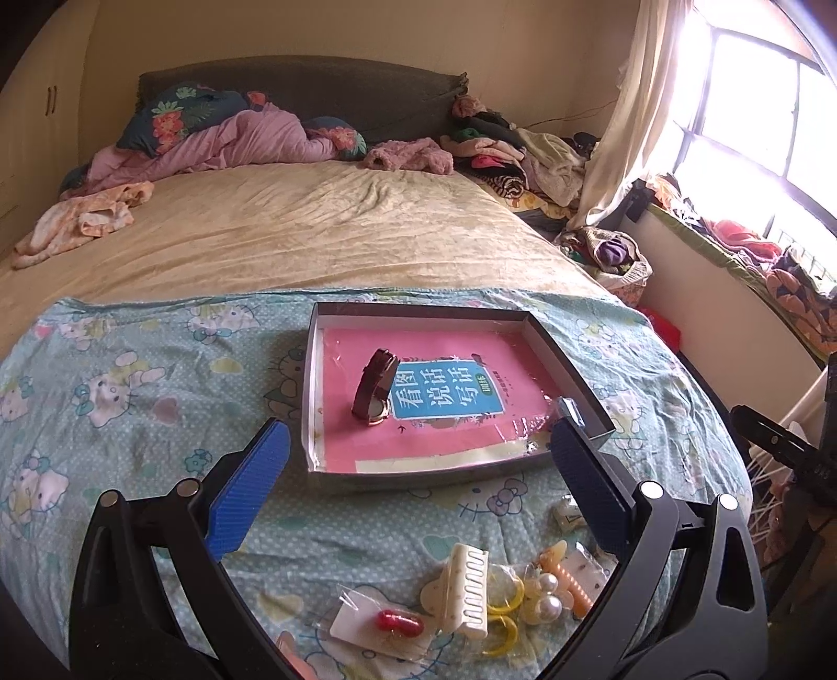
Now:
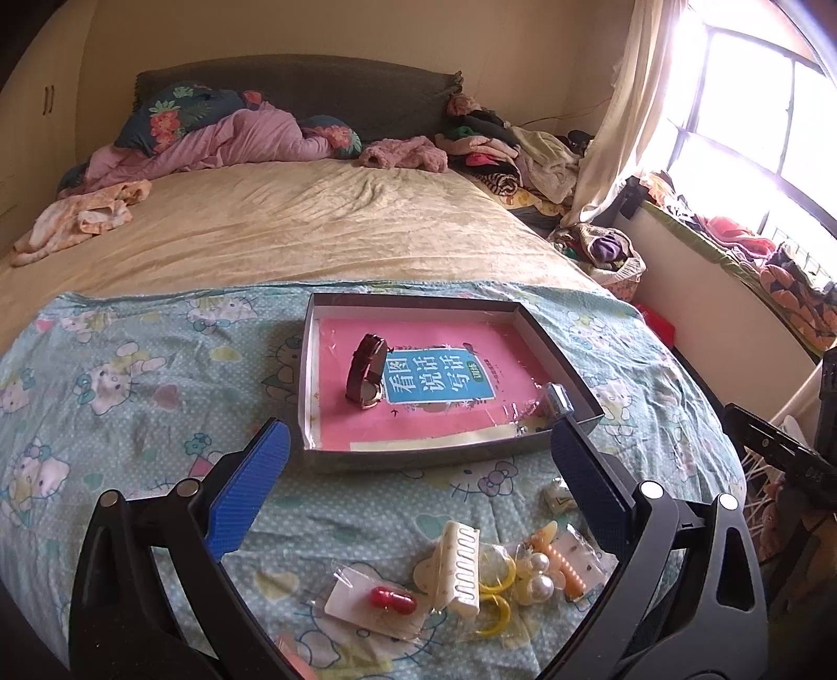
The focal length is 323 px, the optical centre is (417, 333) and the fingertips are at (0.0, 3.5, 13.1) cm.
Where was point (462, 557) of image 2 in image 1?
[471, 580]
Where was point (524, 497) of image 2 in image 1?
[533, 515]
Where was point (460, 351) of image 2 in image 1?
[468, 363]
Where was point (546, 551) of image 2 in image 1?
[555, 571]
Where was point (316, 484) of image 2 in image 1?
[320, 505]
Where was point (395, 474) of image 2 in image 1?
[402, 493]
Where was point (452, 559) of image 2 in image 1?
[461, 583]
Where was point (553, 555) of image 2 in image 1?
[561, 575]
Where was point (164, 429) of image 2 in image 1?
[164, 444]
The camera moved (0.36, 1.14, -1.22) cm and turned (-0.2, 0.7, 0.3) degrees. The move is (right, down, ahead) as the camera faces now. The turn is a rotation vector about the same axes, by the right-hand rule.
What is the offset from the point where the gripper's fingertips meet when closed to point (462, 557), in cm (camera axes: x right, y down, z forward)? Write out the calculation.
Match in image 1: (471, 580)
Lens distortion: too large to triangulate
Estimated depth ≈ 17.9 cm
Right of the camera ≈ 3.1 cm
Down from the camera ≈ 15.2 cm
From the fingertips = (right, down, depth) - fingertips = (3.1, 15.2, 17.9) - (0.0, 3.5, 13.1) = (3.1, 11.7, 4.8) cm
Between the fingers? no
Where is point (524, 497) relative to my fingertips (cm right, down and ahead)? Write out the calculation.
Match in image 1: (533, 515)
Lens distortion: too large to triangulate
Estimated depth ≈ 25.4 cm
Right of the camera ≈ 9.7 cm
Down from the camera ≈ 14.8 cm
From the fingertips = (right, down, depth) - fingertips = (9.7, 14.8, 25.4) - (0.0, 3.5, 13.1) = (9.7, 11.3, 12.3) cm
Between the fingers? no
